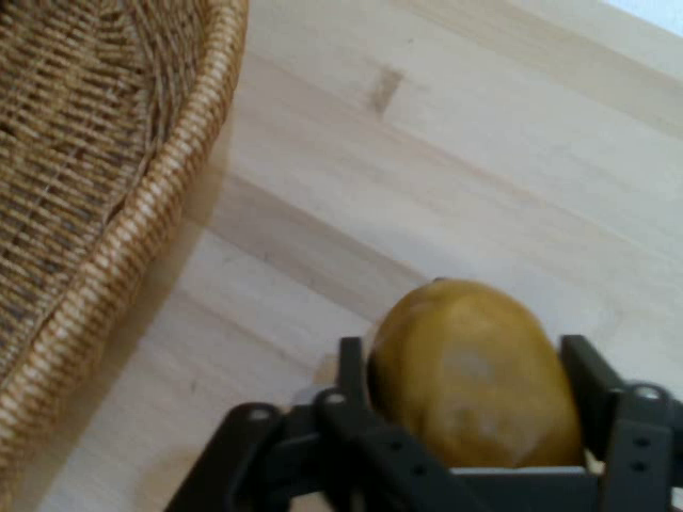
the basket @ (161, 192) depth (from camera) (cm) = 16.1
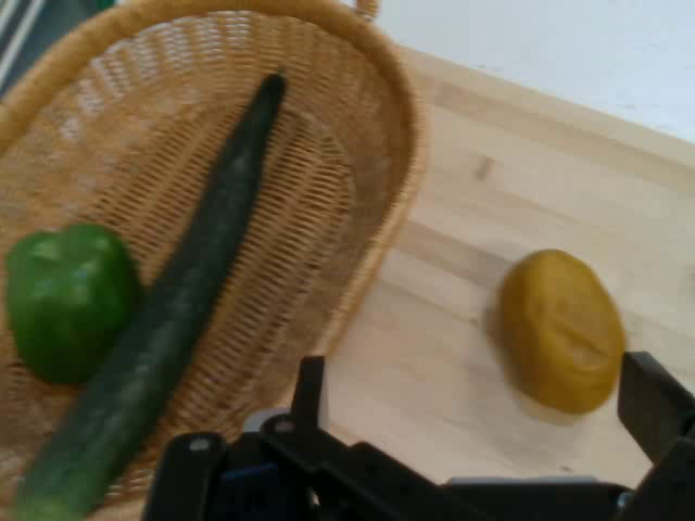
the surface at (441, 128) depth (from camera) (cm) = 47.6
